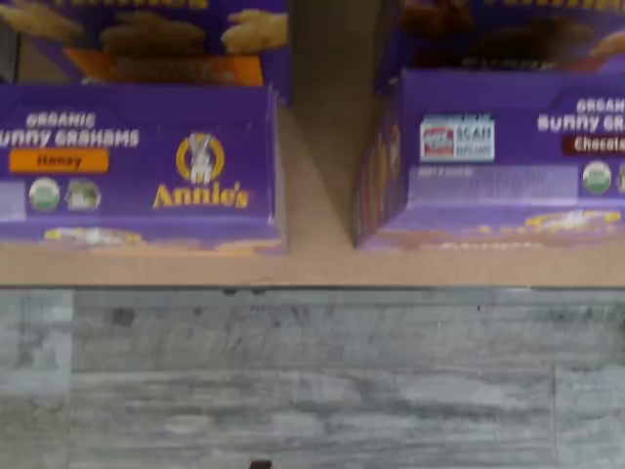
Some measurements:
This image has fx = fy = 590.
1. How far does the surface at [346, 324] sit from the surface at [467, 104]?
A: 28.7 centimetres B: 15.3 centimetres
A
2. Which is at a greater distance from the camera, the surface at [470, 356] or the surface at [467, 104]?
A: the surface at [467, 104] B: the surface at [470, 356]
B
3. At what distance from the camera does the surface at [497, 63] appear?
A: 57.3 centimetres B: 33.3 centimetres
B
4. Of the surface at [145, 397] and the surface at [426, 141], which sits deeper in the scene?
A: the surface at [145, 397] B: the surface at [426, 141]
A
